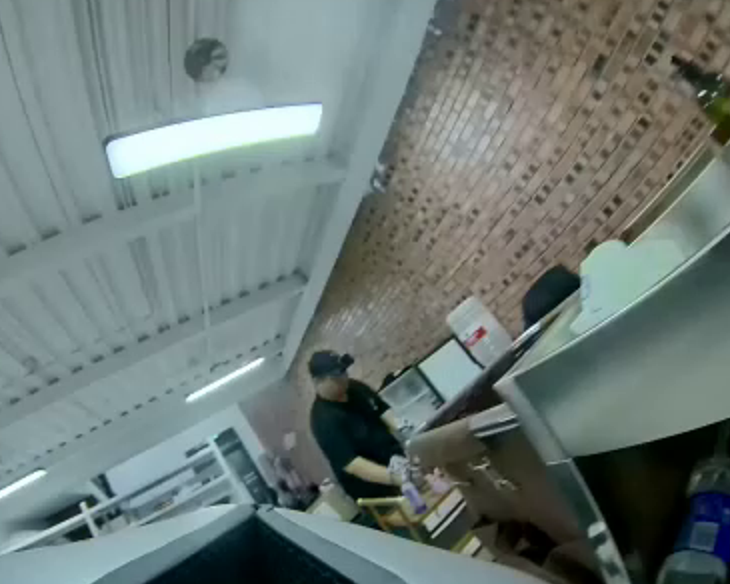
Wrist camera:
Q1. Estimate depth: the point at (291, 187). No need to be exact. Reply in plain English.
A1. Roughly 3.3 m.

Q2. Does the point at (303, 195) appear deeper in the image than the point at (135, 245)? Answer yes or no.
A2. yes

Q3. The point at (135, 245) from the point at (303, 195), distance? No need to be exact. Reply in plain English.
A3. I'd say 2.1 m.

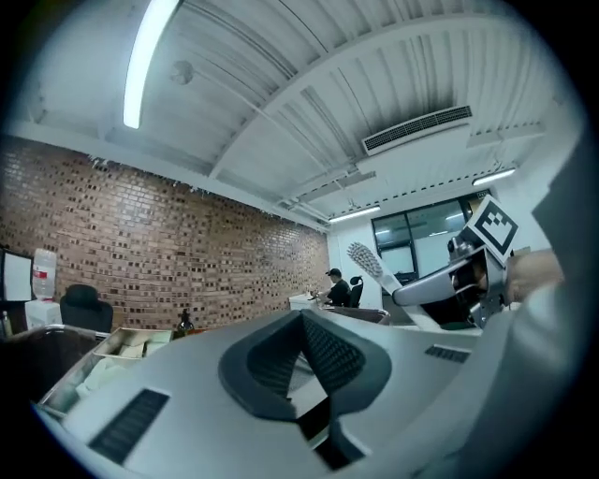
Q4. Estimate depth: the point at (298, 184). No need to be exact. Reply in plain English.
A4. Roughly 3.5 m.

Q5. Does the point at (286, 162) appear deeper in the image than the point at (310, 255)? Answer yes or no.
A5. no

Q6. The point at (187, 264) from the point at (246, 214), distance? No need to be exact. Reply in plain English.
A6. I'd say 1.6 m.

